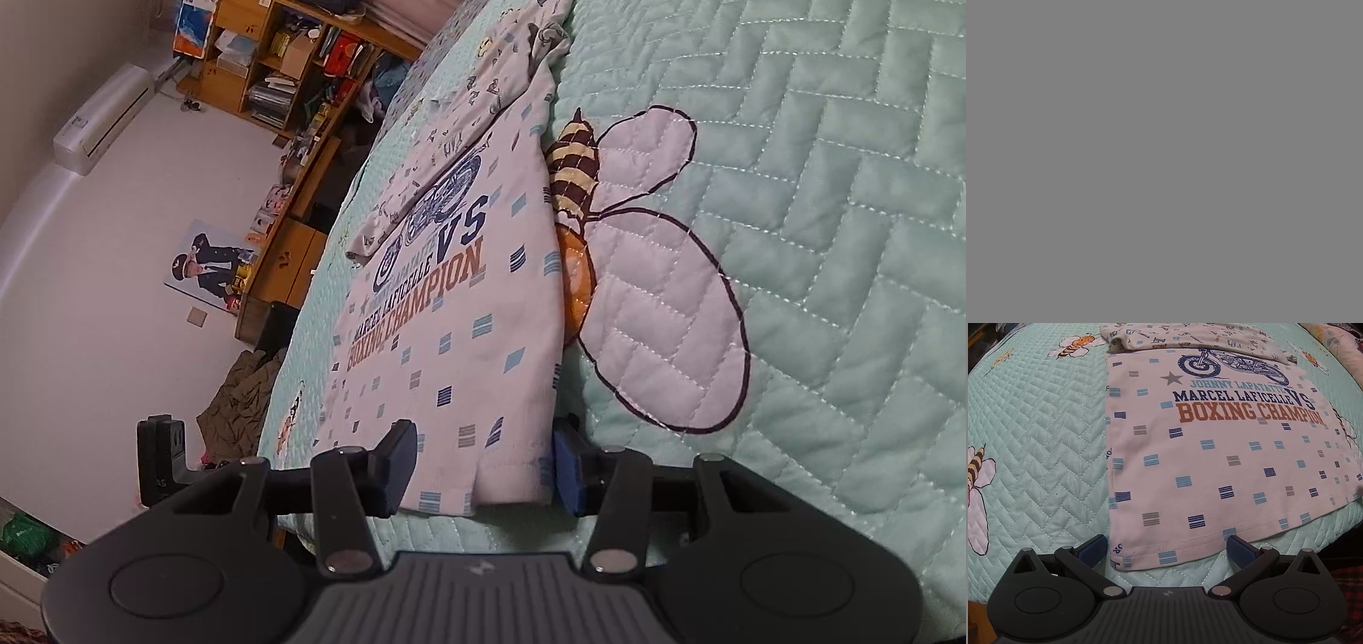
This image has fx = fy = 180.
Question: distance camera the spot at pixel (1300, 434)
A. 3.8 inches B. 6.9 inches C. 22.4 inches D. 12.4 inches
Answer: B

Question: distance camera the white T-shirt at (1215, 461)
A. 9.3 inches B. 4.1 inches C. 6.2 inches D. 14.0 inches
Answer: C

Question: distance camera the spot at pixel (1218, 430)
A. 6.6 inches B. 4.2 inches C. 10.3 inches
Answer: A

Question: distance camera the spot at pixel (1050, 426)
A. 12.9 inches B. 18.2 inches C. 6.5 inches D. 9.1 inches
Answer: C

Question: distance camera the spot at pixel (1187, 411)
A. 21.1 inches B. 9.9 inches C. 6.8 inches D. 14.4 inches
Answer: C

Question: distance camera the spot at pixel (1262, 586)
A. 2.3 inches B. 1.3 inches C. 0.7 inches
Answer: A

Question: Who is nearer to the camera, the spot at pixel (1322, 460) or the spot at pixel (1106, 523)?
A. the spot at pixel (1322, 460) B. the spot at pixel (1106, 523)
Answer: B

